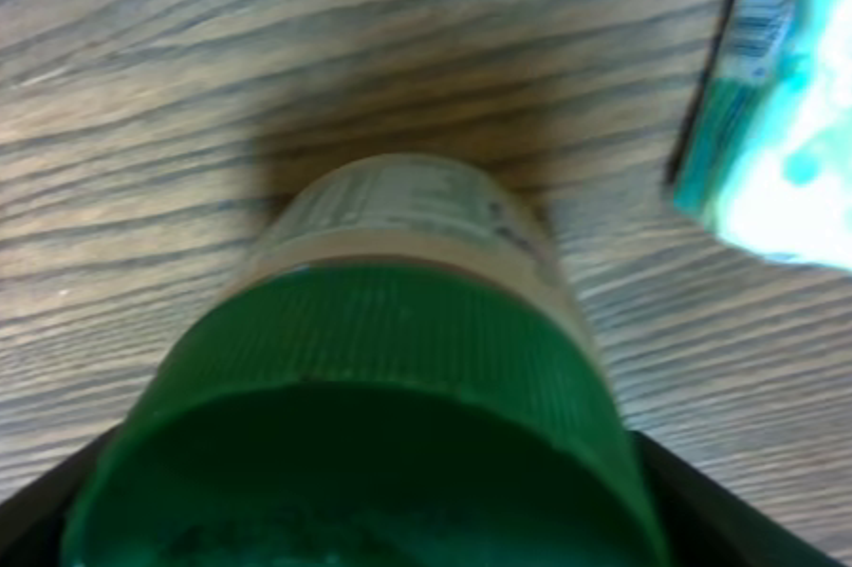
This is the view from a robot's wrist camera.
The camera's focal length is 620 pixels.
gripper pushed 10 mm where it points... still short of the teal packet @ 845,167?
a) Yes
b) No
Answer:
a
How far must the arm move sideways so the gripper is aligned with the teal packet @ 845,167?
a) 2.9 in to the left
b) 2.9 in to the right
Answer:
b
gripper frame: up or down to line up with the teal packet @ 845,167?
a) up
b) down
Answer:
a
